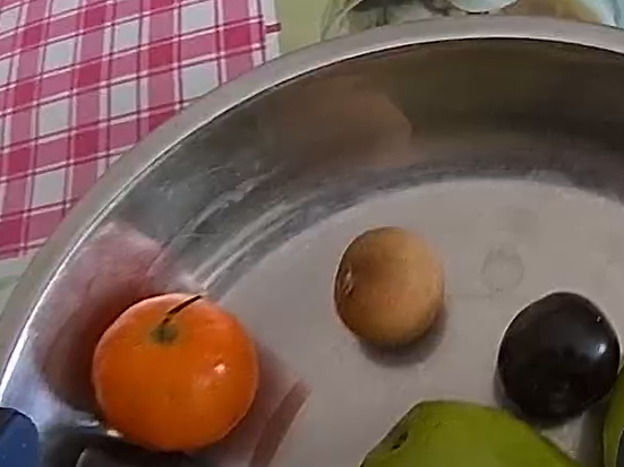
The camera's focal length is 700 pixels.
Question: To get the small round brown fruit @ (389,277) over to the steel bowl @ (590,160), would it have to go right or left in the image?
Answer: right

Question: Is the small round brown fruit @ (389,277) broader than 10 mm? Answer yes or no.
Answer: yes

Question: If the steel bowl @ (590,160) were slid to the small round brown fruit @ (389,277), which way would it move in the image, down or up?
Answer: down

